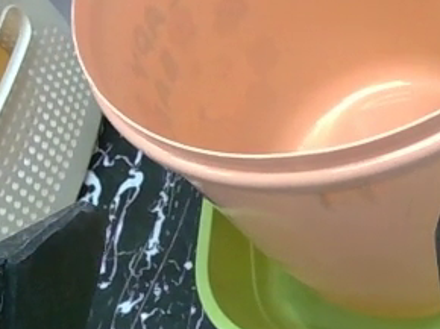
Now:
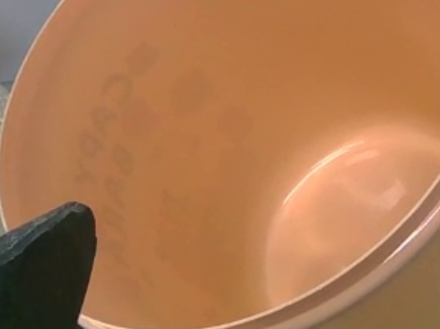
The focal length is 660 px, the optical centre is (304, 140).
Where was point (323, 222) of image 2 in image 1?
hidden
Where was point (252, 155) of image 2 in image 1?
[277, 89]
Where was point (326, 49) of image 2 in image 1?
out of view
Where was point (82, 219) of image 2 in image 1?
on the gripper
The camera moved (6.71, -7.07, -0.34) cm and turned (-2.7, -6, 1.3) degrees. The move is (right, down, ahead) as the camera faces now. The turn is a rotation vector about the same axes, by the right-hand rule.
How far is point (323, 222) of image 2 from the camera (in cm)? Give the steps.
Same point in image 1: hidden, so can't triangulate
Depth by eye ≈ 49.1 cm
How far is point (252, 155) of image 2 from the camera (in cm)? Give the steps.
Same point in image 1: (277, 89)
Lens distortion: small
With the camera's turn undone = (277, 89) rotated by (2.7, 6, -1.3) degrees = (345, 57)
Disparity in y = 57 - 155 = -98 px
Pixels from centre = 57 - 140 = -83 px
Depth = (focal length * move down - pixels from centre * move ahead) / disparity = (660 * (-7.07) - (-83) * (-0.34)) / (-98) = (-4666.2 - 28.22) / (-98) = -4694.42 / (-98) = 47.9 cm
